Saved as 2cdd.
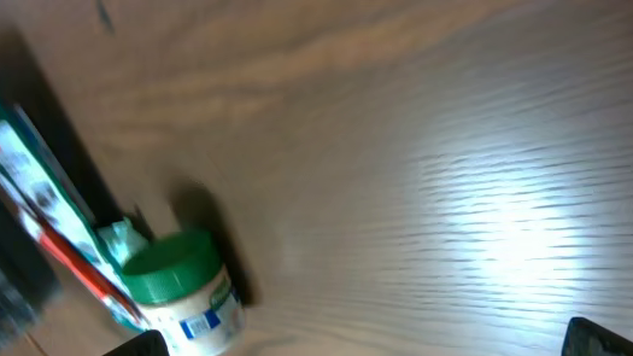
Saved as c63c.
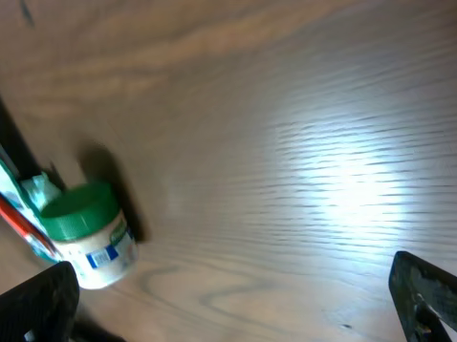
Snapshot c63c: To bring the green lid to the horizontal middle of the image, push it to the right.
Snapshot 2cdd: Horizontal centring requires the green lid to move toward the right.
